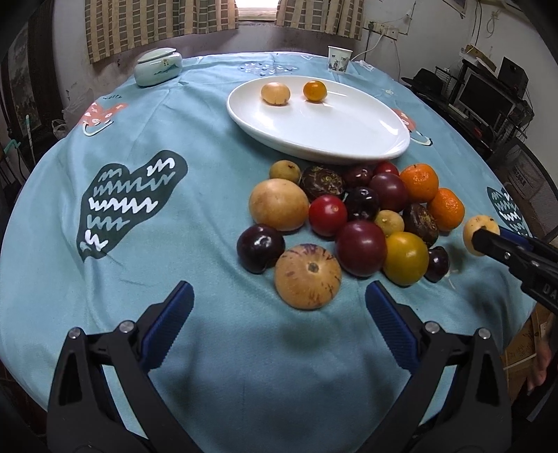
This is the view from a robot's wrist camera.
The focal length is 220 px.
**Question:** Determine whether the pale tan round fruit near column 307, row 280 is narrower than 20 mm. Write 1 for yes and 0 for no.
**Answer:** 0

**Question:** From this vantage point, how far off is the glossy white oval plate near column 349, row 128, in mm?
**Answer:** Approx. 275 mm

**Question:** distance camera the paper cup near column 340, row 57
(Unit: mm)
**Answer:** Approx. 459 mm

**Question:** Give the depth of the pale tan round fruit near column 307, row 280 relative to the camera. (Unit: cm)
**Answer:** Approx. 11.7 cm

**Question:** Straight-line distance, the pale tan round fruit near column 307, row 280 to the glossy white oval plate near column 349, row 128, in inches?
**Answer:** Approx. 9.7 in

